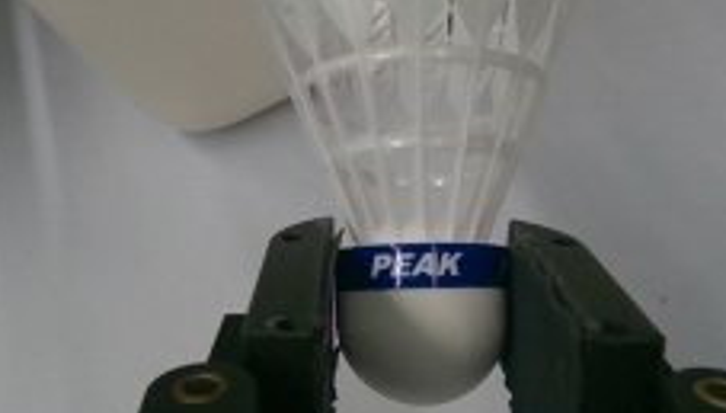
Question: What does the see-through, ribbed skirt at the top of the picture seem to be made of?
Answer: Translucent white plastic

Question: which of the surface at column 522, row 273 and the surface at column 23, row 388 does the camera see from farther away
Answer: the surface at column 23, row 388

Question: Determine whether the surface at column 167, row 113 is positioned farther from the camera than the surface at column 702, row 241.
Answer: yep

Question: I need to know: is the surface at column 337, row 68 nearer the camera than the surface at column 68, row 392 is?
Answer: yep

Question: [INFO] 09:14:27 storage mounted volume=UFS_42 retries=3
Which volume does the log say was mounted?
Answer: The log says the mounted volume was UFS_42.

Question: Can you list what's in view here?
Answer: A white shuttlecock with a blue band, two dark gripper jaws holding it, and part of a cream-coloured object with a rounded corner on a pale surface.

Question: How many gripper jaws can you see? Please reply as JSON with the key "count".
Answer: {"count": 2}

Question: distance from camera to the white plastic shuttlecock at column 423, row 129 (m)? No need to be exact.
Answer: approximately 0.09 m

